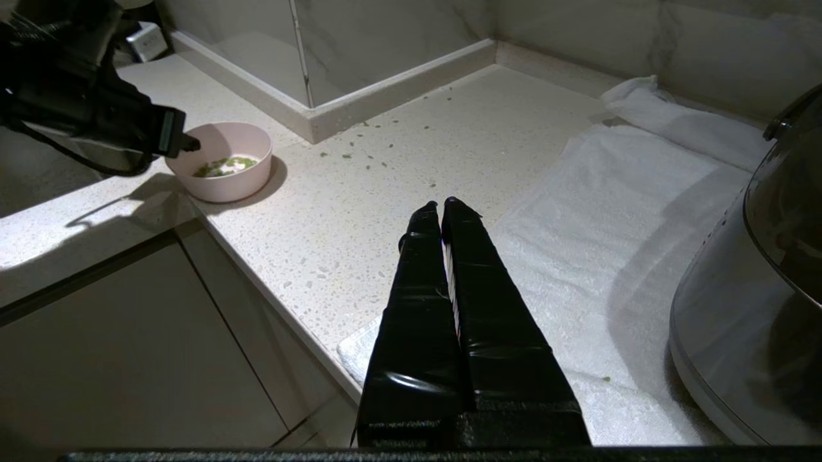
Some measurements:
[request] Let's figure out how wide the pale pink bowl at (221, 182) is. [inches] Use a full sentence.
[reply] The pale pink bowl at (221, 182) is approximately 4.6 in in width.
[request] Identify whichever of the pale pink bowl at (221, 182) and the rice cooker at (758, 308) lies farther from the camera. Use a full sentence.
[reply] Of the pale pink bowl at (221, 182) and the rice cooker at (758, 308), the more remote from the camera is the pale pink bowl.
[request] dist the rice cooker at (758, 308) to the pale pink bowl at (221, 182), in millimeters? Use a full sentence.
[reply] Between the rice cooker at (758, 308) and the pale pink bowl at (221, 182), the distance is 473 mm.
